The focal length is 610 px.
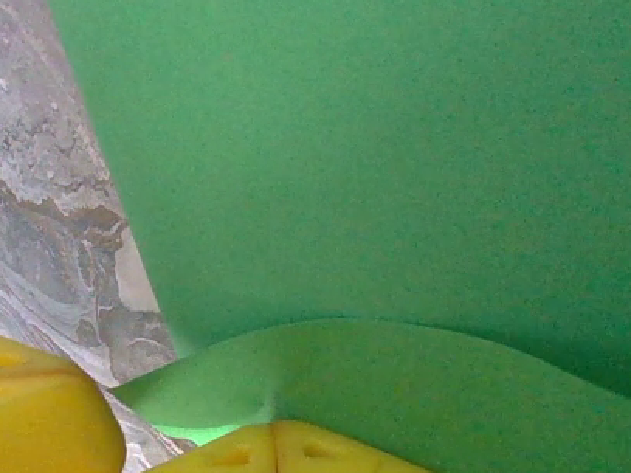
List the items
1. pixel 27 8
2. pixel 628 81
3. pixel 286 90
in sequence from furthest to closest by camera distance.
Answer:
pixel 27 8 → pixel 286 90 → pixel 628 81

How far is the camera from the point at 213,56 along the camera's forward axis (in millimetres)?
73

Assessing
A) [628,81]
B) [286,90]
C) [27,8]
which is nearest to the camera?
[628,81]

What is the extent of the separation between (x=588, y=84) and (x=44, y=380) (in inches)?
2.64

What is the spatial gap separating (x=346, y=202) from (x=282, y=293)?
19 mm

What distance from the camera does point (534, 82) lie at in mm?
52

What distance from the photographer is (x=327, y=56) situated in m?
0.06

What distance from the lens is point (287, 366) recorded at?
8.6 centimetres

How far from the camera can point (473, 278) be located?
0.06m

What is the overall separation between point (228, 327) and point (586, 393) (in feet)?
0.17

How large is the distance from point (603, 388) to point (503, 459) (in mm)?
16

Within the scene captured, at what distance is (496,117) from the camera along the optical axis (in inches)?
2.15

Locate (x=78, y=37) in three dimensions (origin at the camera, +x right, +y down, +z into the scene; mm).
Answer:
(-36, -30, 89)

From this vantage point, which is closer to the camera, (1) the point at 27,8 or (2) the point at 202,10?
(2) the point at 202,10

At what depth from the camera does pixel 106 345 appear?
12.3 centimetres

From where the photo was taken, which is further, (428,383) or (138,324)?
(138,324)

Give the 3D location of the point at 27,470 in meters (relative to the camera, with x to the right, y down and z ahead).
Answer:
(-0.033, 0.027, 0.067)

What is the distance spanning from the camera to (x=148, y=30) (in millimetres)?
78

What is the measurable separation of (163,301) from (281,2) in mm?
57

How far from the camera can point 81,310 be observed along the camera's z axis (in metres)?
0.12

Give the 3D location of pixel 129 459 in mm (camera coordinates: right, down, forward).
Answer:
(-43, 52, 138)
